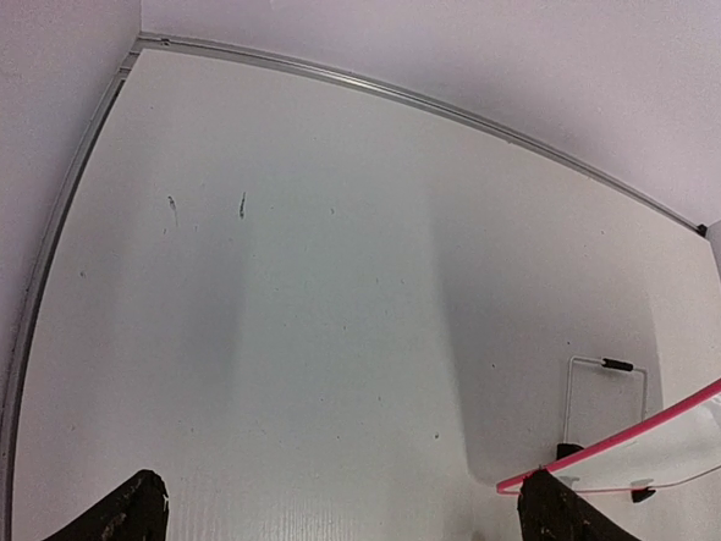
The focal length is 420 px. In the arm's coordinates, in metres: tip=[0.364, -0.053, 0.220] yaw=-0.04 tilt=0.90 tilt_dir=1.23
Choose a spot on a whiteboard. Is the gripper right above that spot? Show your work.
Whiteboard: at (323, 299)
Where the gripper would land: (245, 463)
Error right in the picture: about 0.058 m
Error up in the picture: about 0.138 m
Picture right, in the arm's axes = (cos(yaw), sin(yaw)) = (cos(-0.04), sin(-0.04)) = (0.999, -0.040)
Picture up, in the arm's axes = (-sin(yaw), cos(yaw)) = (0.040, 0.999)
Move = error right * picture right + error up * picture up = 0.058 * (0.999, -0.040) + 0.138 * (0.040, 0.999) = (0.063, 0.136) m
Goal = tip + move = (0.364, -0.053) + (0.063, 0.136) = (0.427, 0.083) m
Distance to move = sqrt(0.063^2 + 0.136^2) = 0.150 m
Lined up (within 0.02 m)? 0.150 >= 0.02, so no
